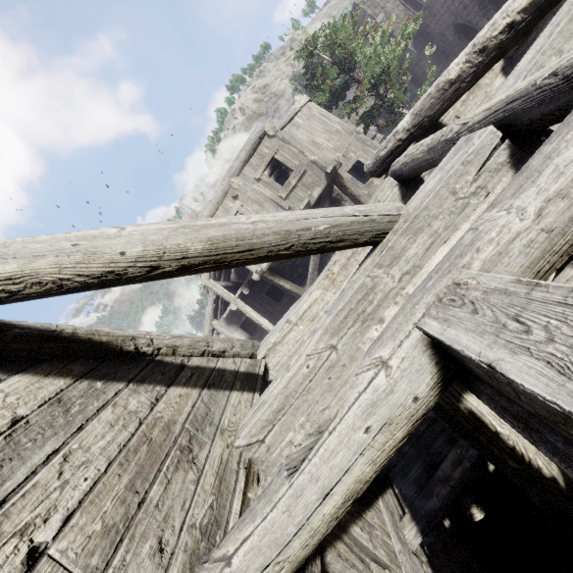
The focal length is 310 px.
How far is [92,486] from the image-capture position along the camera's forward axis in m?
2.21

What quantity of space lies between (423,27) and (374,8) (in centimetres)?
395

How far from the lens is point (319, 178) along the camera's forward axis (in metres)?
11.4

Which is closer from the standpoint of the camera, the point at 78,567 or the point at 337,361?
the point at 78,567

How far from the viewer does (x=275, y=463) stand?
3440mm

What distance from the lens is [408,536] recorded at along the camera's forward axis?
4716 millimetres

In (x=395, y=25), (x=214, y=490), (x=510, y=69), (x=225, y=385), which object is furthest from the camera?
(x=395, y=25)

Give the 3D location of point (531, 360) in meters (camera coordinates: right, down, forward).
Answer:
(0.80, 0.24, 1.05)

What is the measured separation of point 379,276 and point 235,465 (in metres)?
2.40

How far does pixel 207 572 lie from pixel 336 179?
451 inches

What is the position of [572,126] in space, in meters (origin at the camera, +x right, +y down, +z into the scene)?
(1.43, -0.80, 1.57)

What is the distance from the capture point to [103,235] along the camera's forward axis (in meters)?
2.26

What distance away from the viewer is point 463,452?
4.62 meters

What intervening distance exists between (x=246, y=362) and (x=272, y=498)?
355 cm

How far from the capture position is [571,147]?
153cm

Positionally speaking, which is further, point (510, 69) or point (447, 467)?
point (510, 69)

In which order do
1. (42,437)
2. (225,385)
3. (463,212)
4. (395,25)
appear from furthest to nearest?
(395,25) > (225,385) > (463,212) > (42,437)

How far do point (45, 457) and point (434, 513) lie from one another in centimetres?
487

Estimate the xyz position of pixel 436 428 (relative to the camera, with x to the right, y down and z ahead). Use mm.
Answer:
(2573, 2436, 5495)

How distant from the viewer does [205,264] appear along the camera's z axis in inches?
102

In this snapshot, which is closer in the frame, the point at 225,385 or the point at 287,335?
the point at 225,385

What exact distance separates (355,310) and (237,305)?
1190cm

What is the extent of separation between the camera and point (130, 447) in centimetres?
264
